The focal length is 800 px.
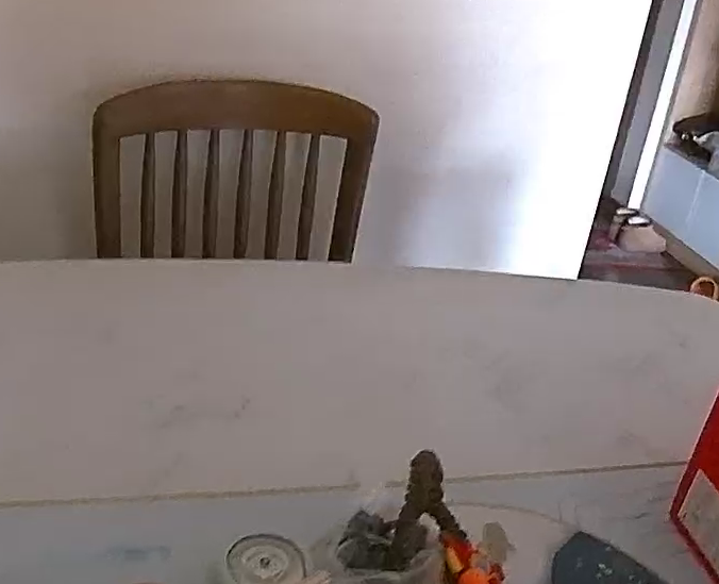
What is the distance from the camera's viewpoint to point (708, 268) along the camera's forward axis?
282.5cm

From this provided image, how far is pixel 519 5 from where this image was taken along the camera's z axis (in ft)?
4.312

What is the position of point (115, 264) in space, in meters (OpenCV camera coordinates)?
(-0.209, -0.028, 0.663)

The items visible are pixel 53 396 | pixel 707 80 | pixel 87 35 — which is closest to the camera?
pixel 53 396

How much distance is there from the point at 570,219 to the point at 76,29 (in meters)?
0.993

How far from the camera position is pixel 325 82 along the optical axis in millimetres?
1309

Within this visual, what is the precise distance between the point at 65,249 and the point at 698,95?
2669mm

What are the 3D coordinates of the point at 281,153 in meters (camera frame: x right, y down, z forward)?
(-0.129, -0.226, 1.279)

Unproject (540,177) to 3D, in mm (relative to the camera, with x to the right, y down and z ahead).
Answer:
(341, -226, 1491)

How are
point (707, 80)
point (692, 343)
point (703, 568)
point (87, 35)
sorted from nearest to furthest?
point (703, 568), point (692, 343), point (87, 35), point (707, 80)

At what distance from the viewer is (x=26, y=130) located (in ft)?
3.955

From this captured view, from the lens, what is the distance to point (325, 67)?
129.4cm

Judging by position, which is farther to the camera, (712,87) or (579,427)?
(712,87)

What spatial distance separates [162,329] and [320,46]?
820 mm

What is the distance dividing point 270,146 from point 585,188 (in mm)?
635

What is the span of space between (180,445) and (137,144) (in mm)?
838

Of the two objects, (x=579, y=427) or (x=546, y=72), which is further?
(x=546, y=72)

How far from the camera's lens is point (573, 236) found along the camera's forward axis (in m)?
1.575

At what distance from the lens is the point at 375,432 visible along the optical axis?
1.651 feet

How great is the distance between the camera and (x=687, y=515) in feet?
1.436

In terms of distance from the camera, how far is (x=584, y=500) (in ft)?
1.523

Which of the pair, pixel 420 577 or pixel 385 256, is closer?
pixel 420 577

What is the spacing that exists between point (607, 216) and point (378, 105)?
2089mm
